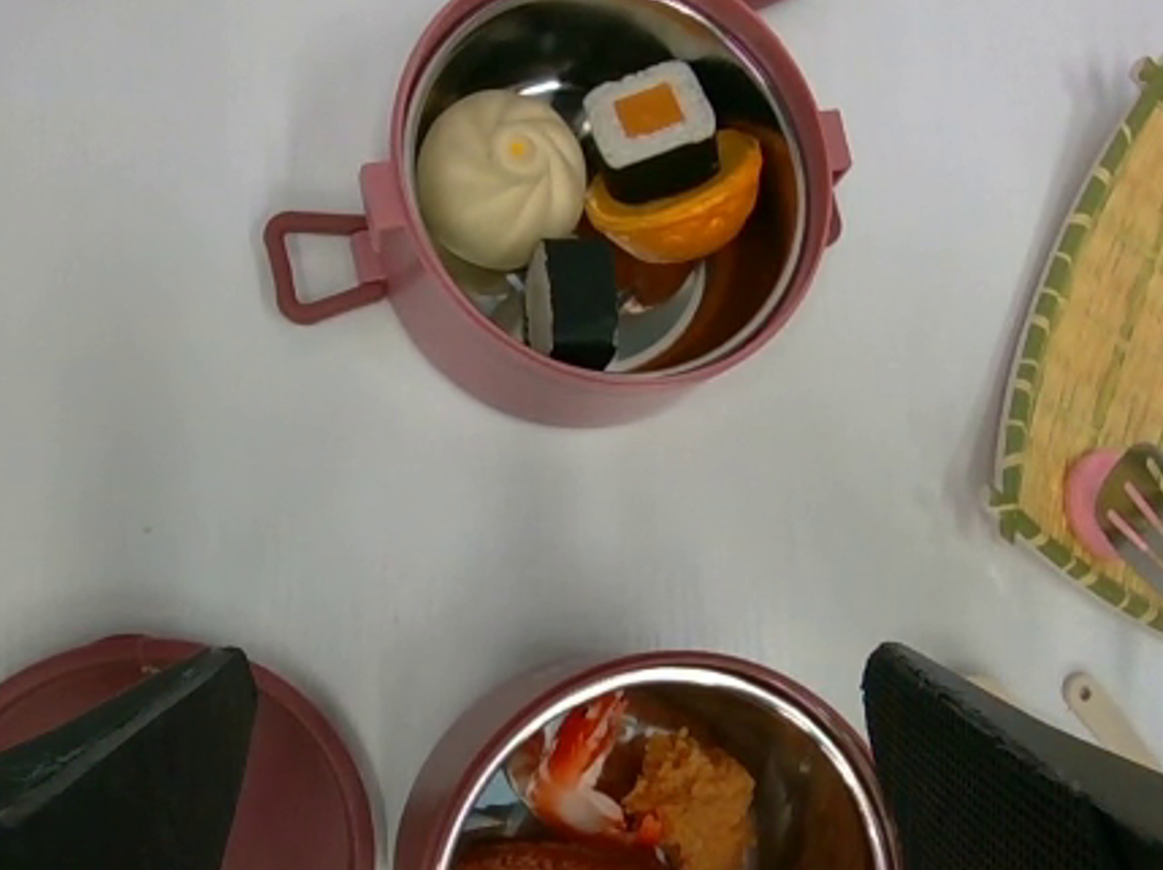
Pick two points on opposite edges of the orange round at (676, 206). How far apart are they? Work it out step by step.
True span ~ 5.4 cm
Edges: (605, 233), (758, 177)
Span in pixels = sqrt((758 - 605)**2 + (233 - 177)**2) = 163 px
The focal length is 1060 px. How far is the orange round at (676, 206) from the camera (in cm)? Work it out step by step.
Depth = focal length * true span / span in pixels = 1060 * 5.4 / 163 = 35.1 cm
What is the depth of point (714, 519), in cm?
39.5
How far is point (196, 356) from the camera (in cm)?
35.6
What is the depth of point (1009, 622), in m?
0.42
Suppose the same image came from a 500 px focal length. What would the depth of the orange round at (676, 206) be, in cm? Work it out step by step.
Depth = focal length * true span / span in pixels = 500 * 5.4 / 163 = 16.6 cm
